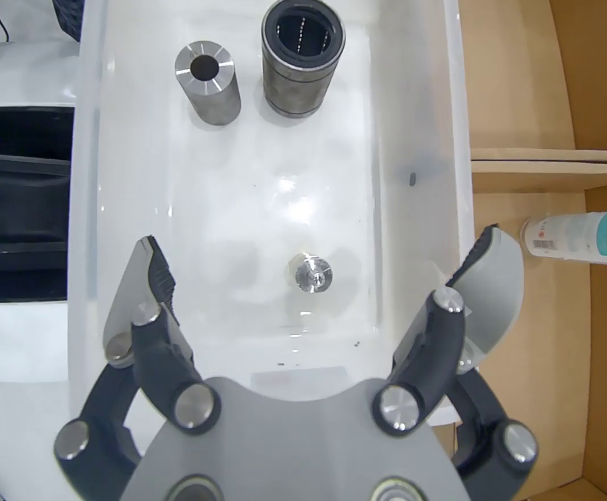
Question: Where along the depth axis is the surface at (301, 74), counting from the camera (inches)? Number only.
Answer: 6.1

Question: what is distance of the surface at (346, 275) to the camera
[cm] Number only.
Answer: 23.5

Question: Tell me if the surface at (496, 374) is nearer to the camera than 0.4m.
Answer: Yes

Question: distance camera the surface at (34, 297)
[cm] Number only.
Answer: 42.6

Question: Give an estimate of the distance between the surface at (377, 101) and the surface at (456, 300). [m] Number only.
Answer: 0.203

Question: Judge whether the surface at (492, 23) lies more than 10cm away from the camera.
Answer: Yes

